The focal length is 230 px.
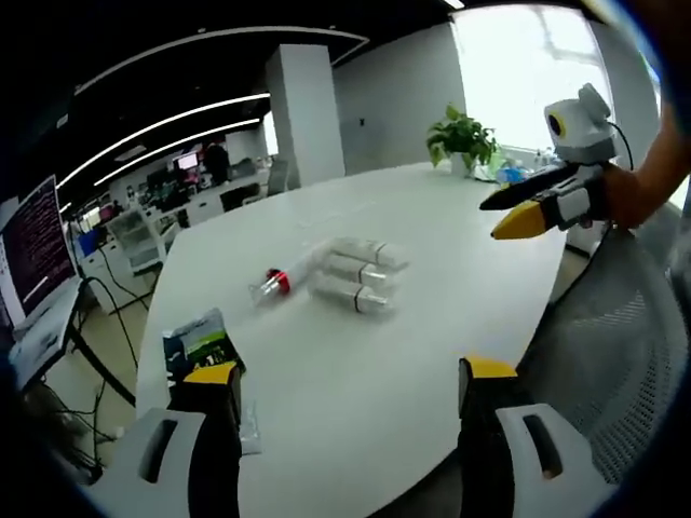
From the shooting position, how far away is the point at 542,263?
0.305m

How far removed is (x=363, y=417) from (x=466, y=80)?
291.7cm

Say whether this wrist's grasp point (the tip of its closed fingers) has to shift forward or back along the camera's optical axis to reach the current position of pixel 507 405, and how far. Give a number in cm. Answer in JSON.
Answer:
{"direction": "back", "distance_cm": 6.6}

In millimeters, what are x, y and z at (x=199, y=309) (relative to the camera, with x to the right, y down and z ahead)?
(-263, 88, 332)

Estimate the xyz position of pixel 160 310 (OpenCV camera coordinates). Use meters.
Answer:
(-0.381, 0.104, 0.336)

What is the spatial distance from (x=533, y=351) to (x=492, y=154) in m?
1.150

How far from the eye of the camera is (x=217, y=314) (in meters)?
0.313

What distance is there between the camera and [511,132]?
1.635 metres

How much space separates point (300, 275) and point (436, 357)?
9.99 inches

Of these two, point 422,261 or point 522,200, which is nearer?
point 522,200

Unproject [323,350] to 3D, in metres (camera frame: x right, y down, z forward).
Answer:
(-0.029, 0.103, 0.243)

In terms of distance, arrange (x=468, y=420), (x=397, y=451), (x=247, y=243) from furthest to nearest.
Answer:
1. (x=247, y=243)
2. (x=397, y=451)
3. (x=468, y=420)

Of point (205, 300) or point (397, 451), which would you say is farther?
point (205, 300)

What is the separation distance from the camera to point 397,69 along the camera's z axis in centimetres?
225.6

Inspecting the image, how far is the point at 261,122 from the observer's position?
15.443ft

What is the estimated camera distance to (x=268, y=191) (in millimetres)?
2141

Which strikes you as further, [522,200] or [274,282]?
[274,282]

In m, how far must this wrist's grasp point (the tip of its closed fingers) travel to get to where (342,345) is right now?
0.130

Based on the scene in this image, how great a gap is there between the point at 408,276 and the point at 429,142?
3.338 feet

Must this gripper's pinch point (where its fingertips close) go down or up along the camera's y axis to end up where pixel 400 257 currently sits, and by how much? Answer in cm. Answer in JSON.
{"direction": "up", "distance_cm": 5.3}

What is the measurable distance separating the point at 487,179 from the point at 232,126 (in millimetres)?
5720

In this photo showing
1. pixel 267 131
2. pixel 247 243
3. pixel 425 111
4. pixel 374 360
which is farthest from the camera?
pixel 267 131

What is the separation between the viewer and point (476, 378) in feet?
0.245

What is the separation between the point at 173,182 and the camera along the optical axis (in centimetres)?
359.9

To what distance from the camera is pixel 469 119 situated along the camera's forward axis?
88.9cm

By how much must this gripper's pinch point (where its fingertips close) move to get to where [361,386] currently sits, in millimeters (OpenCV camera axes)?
(14, 72, 71)
